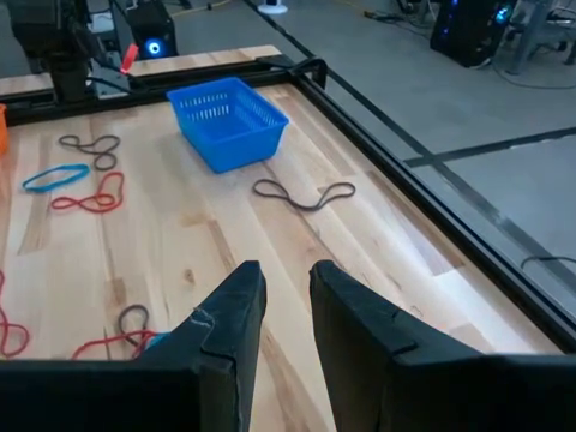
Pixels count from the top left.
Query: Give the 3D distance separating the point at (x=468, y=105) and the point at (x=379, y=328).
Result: 2827 mm
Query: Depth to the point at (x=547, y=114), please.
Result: 2518 mm or so.
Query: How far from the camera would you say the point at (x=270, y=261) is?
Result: The camera is 397 mm from the point at (x=270, y=261).
